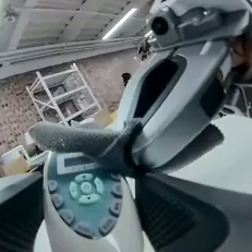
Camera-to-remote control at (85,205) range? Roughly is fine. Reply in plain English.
The camera's distance to the remote control at (85,205) comes out to 8 cm.
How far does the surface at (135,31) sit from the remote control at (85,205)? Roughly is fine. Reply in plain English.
In the real scene, the remote control at (85,205) and the surface at (135,31) are separated by 623 cm, point to point.
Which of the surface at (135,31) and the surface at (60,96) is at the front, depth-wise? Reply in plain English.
Checking the surface at (135,31) against the surface at (60,96), the one with less depth is the surface at (60,96).
